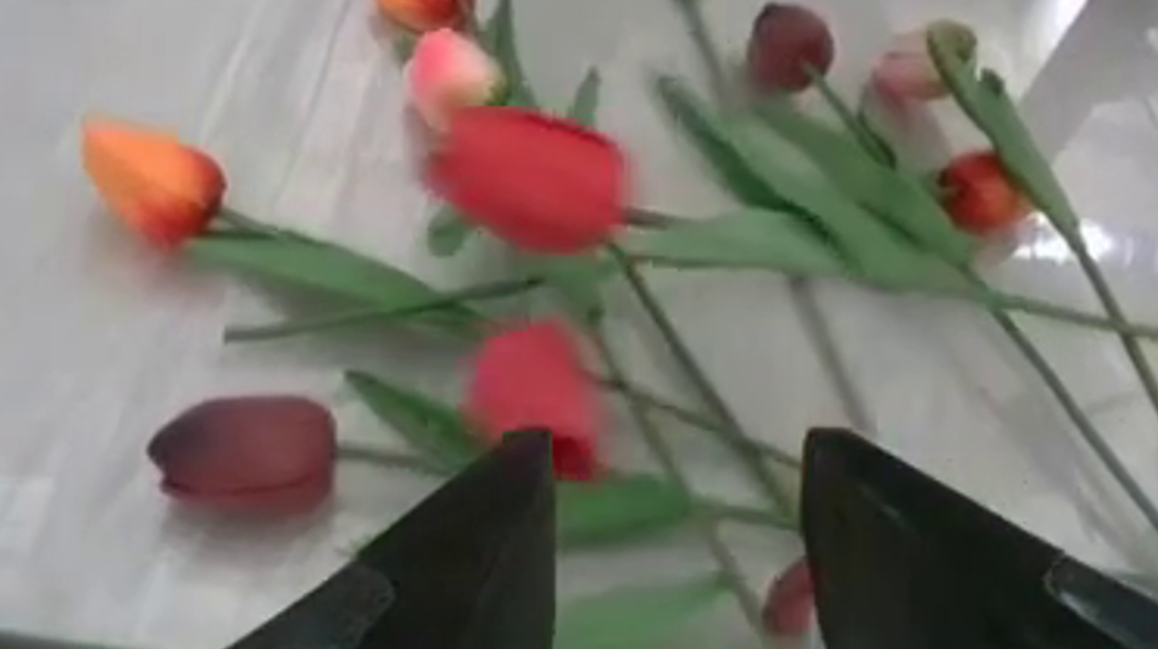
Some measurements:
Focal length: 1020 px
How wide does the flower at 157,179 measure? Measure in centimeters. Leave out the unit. 2.8
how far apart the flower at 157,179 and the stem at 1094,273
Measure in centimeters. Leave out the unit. 35.9
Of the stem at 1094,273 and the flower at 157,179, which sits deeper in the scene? stem
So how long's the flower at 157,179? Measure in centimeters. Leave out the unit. 4.4
